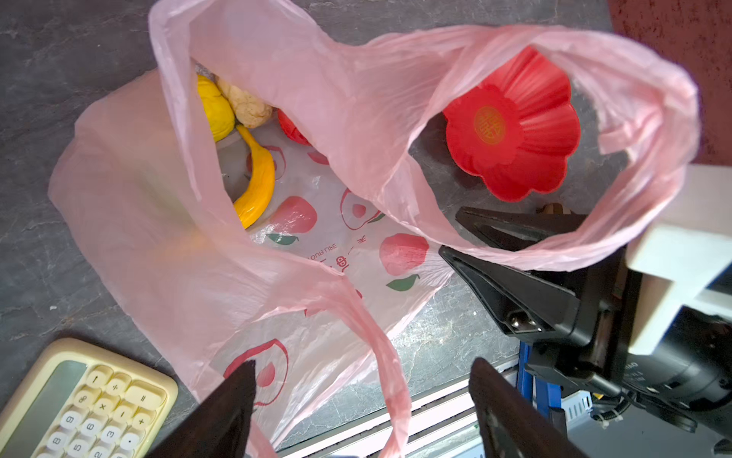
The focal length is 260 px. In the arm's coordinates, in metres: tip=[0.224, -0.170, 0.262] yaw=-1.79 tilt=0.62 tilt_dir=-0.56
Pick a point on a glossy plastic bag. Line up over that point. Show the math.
Glossy plastic bag: pixel (317, 245)
Where the gripper would land: (314, 291)
Offset right in the image ≈ 0.002 m
Offset up in the image ≈ 0.057 m
Image right, in the arm's axes = (cos(yaw), sin(yaw)) = (cos(-1.79), sin(-1.79)) = (-0.217, -0.976)
Image up, in the arm's axes = (-sin(yaw), cos(yaw)) = (0.976, -0.217)
Move = offset right · image right + offset up · image up = 0.002 · (-0.217, -0.976) + 0.057 · (0.976, -0.217) = (0.055, -0.014) m
New position = tip + move = (0.224, -0.170) + (0.055, -0.014) = (0.279, -0.184) m
Distance to move = √(0.055² + (-0.014)²) = 0.057 m
Lined up to begin with (within 0.02 m)? 0.057 ≥ 0.02, so no
